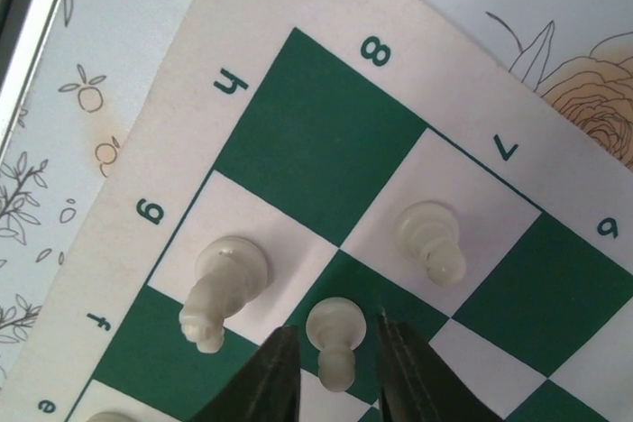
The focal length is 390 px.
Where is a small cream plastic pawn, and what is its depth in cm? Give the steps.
Pixel: (334, 343)
Edge pixels: (335, 297), (335, 391)
Size in the image = 391 - 297 = 94 px
True size ≈ 2.3 cm
Depth = focal length * true size / size in the image = 390 * 2.3 / 94 = 9.5 cm
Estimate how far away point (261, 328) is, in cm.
10.6
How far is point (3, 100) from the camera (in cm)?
9.1
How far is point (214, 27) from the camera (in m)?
0.083
